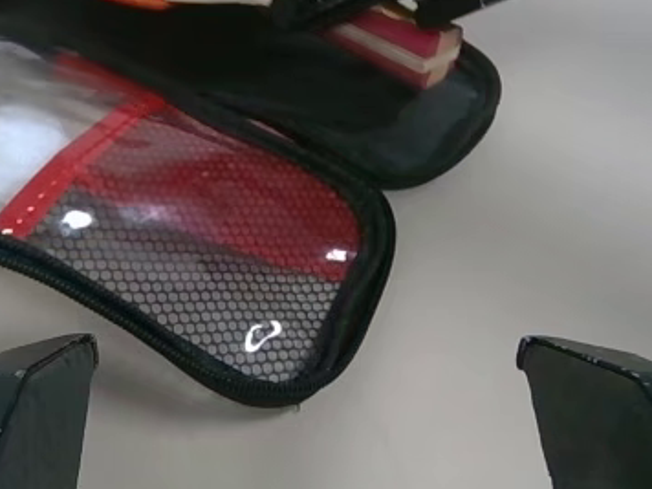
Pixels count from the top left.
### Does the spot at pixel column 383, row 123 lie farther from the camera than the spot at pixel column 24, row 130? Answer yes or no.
yes

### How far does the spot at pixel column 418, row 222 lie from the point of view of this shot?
around 27.7 centimeters

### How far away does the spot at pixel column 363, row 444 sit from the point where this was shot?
around 20.7 centimeters

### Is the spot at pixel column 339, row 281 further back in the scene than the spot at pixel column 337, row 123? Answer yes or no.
no

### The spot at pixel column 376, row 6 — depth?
around 29.5 centimeters

